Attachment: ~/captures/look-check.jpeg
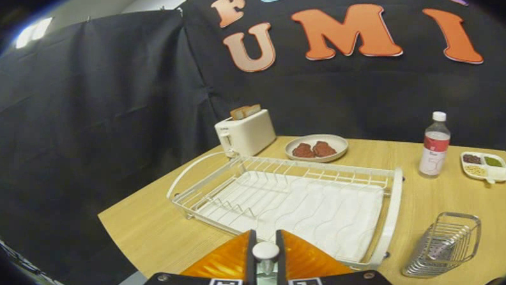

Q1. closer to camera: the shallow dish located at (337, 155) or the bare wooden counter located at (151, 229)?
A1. bare wooden counter

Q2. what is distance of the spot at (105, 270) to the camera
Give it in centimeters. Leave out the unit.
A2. 72.1

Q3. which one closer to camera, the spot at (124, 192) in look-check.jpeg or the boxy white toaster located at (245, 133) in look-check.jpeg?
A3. boxy white toaster located at (245, 133) in look-check.jpeg

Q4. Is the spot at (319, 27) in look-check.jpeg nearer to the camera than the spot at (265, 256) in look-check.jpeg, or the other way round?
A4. spot at (265, 256) in look-check.jpeg

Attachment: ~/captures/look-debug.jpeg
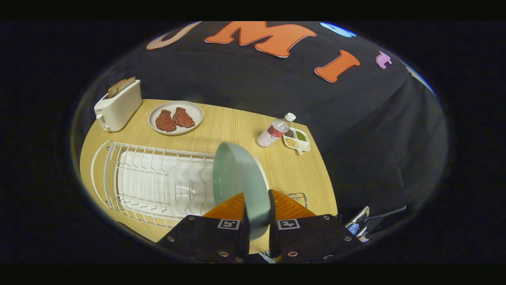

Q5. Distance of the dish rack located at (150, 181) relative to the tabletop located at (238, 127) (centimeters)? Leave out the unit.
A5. 34.3

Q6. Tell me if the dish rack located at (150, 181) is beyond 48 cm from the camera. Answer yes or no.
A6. no

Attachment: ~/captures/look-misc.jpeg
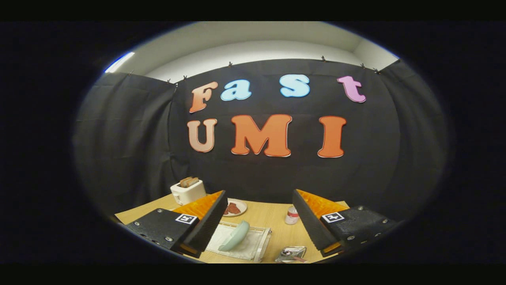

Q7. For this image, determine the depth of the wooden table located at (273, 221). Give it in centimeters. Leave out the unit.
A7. 57.3

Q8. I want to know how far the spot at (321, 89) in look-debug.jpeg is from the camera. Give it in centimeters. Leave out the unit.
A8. 48.0

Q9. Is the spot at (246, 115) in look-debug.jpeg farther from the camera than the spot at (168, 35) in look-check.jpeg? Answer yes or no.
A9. no

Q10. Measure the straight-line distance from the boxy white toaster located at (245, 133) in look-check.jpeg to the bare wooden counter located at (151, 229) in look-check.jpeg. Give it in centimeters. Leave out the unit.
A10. 40.6

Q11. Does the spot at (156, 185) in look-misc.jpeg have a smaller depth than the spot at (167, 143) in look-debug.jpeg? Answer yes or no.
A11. no

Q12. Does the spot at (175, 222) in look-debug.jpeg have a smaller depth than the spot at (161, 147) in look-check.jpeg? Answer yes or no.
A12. yes

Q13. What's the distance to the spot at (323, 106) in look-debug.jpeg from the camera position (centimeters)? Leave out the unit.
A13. 58.2

